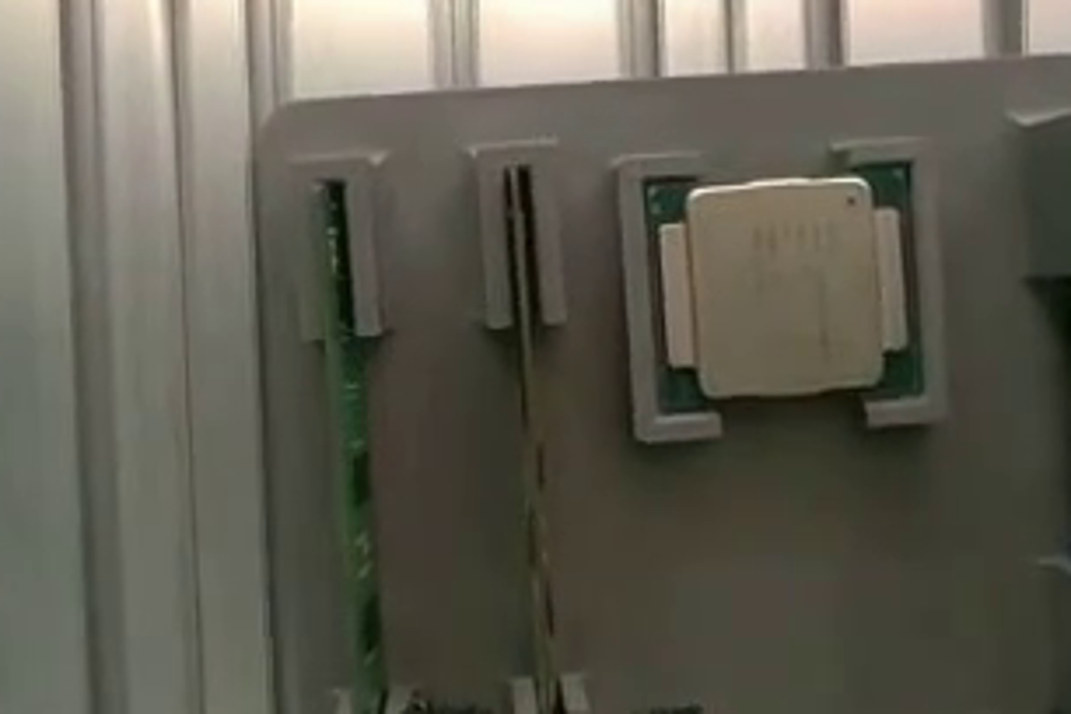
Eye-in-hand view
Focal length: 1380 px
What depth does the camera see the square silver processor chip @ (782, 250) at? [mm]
277 mm
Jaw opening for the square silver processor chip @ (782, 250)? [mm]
39 mm
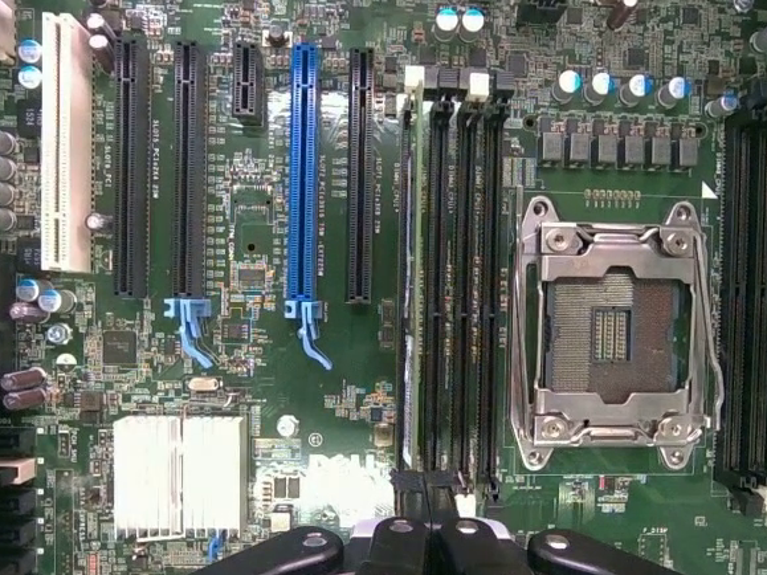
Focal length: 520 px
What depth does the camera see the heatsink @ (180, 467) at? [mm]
183 mm
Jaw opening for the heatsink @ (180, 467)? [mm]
45 mm
